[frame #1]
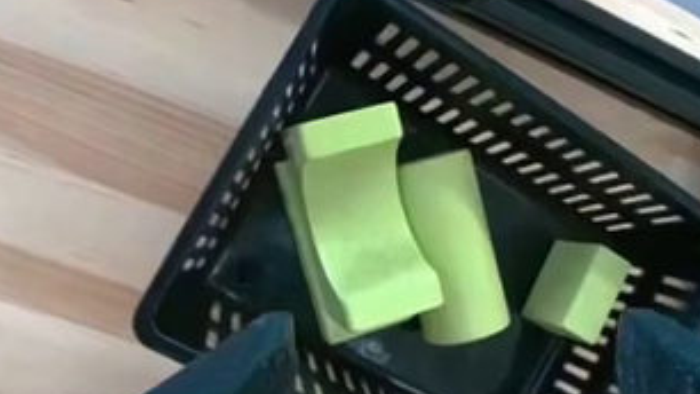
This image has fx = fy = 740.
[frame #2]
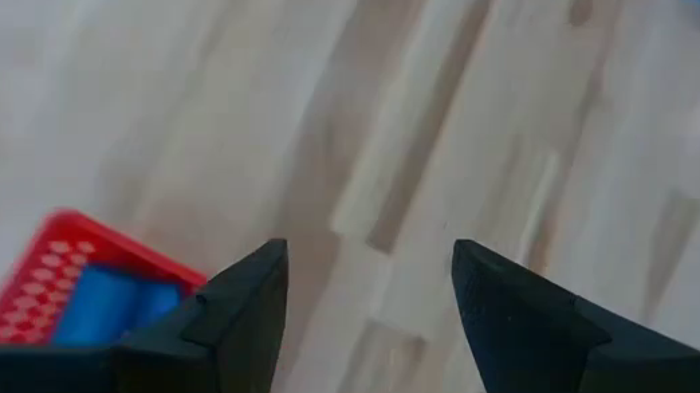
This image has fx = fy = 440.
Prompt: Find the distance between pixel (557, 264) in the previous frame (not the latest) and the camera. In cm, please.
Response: 26.3 cm.

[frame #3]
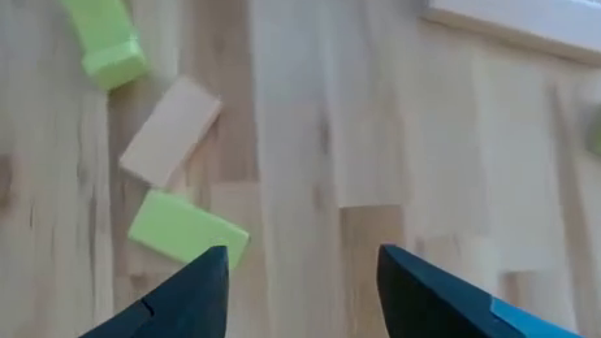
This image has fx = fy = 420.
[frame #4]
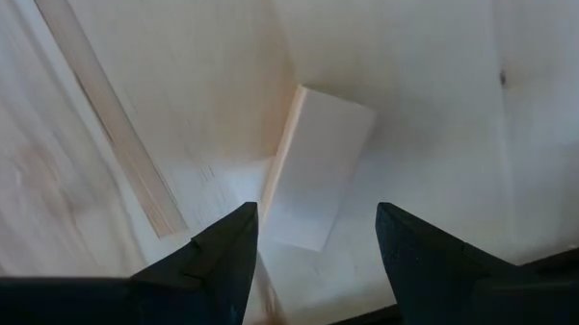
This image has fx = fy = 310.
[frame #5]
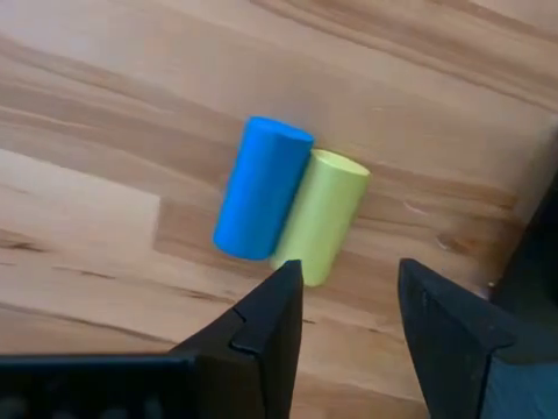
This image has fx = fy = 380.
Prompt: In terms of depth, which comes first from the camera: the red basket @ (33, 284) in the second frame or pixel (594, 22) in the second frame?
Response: The red basket @ (33, 284) in the second frame.

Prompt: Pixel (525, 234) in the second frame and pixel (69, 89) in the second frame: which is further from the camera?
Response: Pixel (525, 234) in the second frame.

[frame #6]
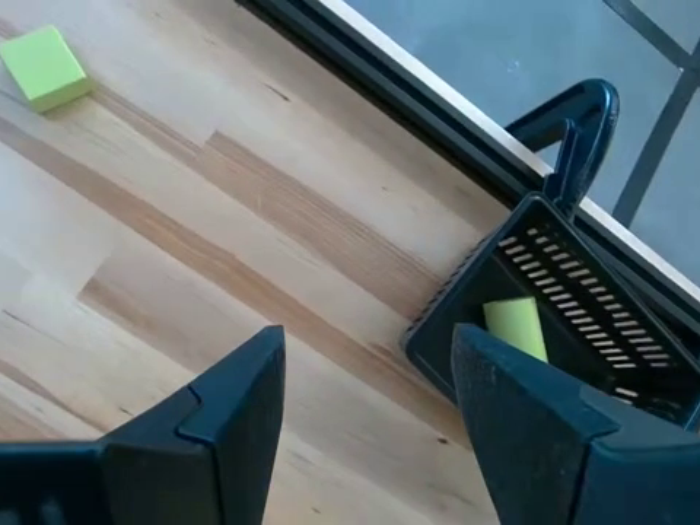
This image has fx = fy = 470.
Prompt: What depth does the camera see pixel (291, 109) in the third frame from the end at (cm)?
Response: 14.6 cm.

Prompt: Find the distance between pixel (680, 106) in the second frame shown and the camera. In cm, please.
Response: 33.7 cm.

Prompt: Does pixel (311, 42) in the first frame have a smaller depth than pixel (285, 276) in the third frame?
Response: Yep.

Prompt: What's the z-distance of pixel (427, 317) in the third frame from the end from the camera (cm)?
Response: 7.6 cm.

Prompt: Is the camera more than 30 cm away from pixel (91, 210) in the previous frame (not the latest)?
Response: Nope.

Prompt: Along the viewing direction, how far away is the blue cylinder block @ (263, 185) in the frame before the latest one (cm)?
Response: 16.6 cm.

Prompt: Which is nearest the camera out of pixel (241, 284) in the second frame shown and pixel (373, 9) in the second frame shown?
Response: Pixel (241, 284) in the second frame shown.

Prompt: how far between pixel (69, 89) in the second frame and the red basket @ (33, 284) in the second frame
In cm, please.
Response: 11.2 cm.

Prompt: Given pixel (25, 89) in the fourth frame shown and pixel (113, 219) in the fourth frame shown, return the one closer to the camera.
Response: Pixel (25, 89) in the fourth frame shown.

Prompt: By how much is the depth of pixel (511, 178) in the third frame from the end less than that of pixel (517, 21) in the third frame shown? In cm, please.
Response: 9.5 cm.

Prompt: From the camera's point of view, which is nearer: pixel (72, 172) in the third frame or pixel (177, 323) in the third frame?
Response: Pixel (177, 323) in the third frame.

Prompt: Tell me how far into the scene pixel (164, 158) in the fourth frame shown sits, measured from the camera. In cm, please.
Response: 15.4 cm.

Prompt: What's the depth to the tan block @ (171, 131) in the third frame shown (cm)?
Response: 23.9 cm.

